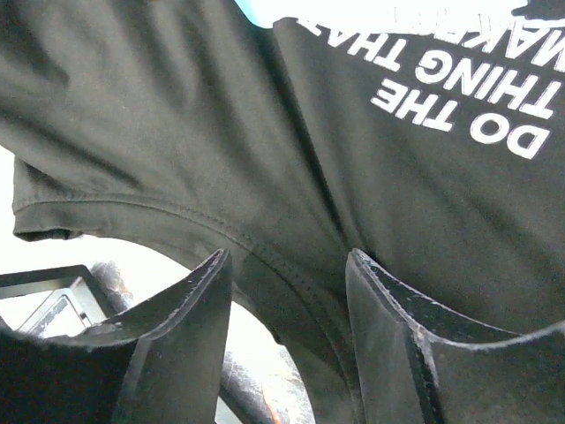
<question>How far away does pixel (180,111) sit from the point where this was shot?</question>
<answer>Approximately 17.6cm.</answer>
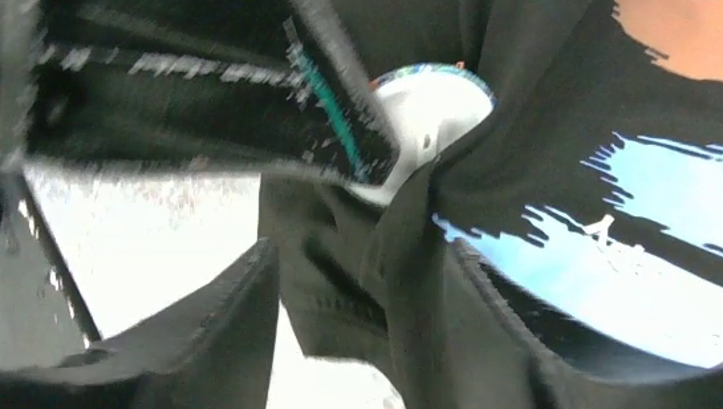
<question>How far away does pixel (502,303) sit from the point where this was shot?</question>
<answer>Approximately 9.8cm.</answer>
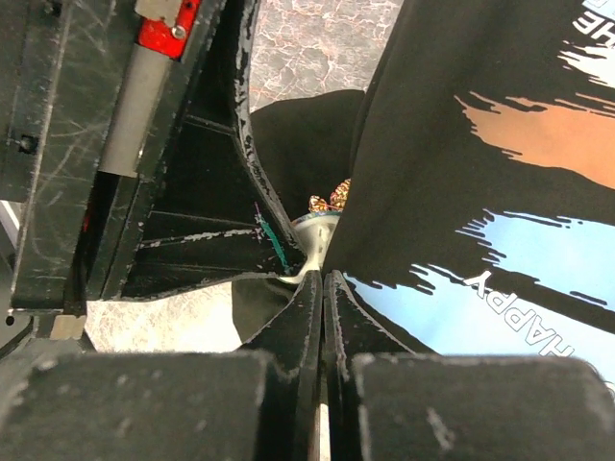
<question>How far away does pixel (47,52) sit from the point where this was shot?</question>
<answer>Approximately 8.8cm.</answer>
